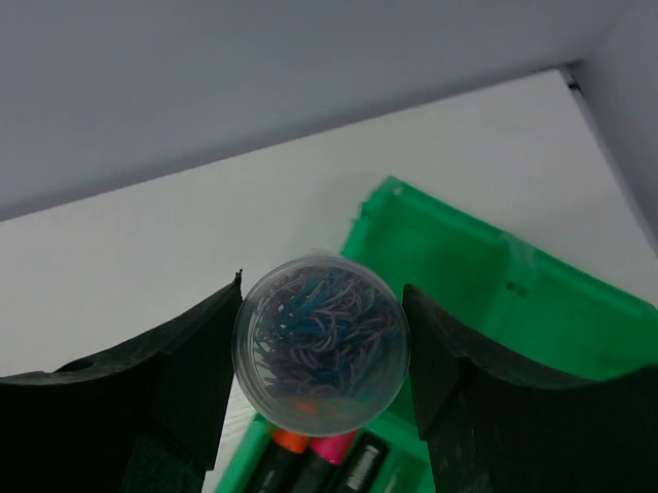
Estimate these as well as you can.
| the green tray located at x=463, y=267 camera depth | 0.359 m |
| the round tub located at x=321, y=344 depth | 0.128 m |
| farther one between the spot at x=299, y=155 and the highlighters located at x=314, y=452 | The spot at x=299, y=155 |
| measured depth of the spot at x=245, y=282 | 0.357 m |
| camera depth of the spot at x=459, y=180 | 0.386 m |
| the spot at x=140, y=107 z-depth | 0.299 m |
